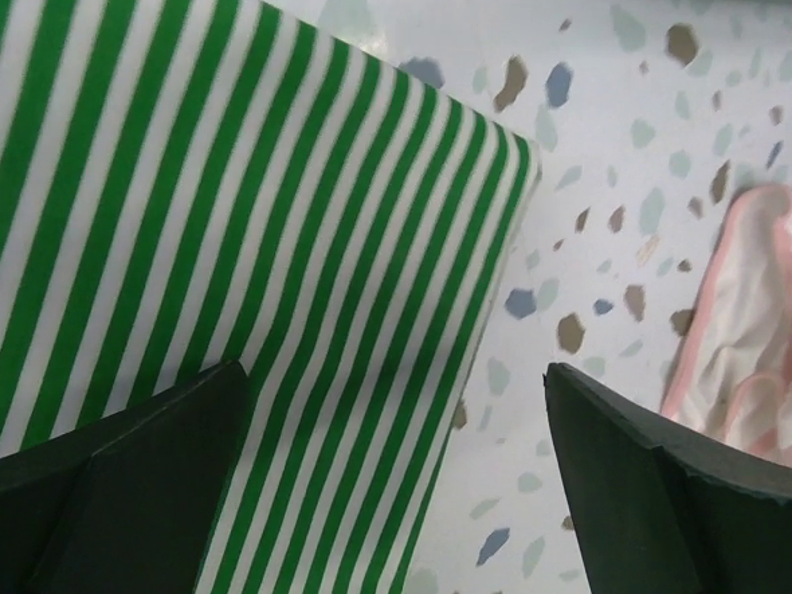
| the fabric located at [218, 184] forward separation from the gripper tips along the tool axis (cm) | 3 |
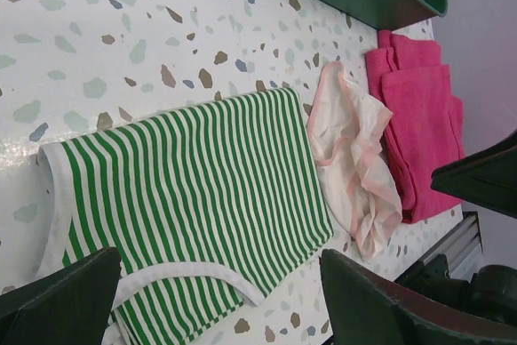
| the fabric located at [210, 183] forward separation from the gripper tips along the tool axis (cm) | 14 |
